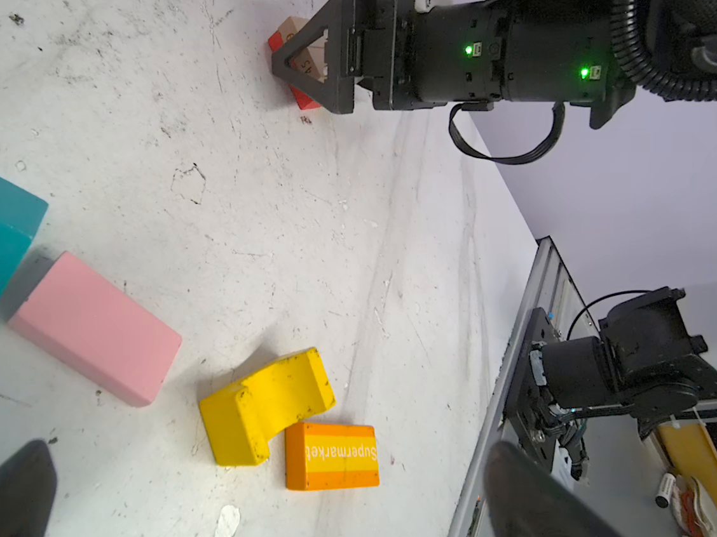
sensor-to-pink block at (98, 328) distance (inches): 6.0
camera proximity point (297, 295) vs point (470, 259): point (297, 295)
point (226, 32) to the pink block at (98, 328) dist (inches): 8.8
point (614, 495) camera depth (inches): 23.7
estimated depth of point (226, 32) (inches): 11.2
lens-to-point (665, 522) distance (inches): 28.8
